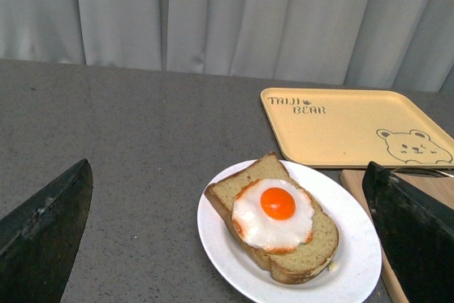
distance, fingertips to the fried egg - 26.3 cm
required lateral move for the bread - right
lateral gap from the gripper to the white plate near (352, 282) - 14.6 cm to the right
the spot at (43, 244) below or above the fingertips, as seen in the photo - below
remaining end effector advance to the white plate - 11.3 cm
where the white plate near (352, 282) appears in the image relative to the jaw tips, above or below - below
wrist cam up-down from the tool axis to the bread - 22.8 cm down
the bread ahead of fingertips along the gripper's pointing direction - 12.3 cm
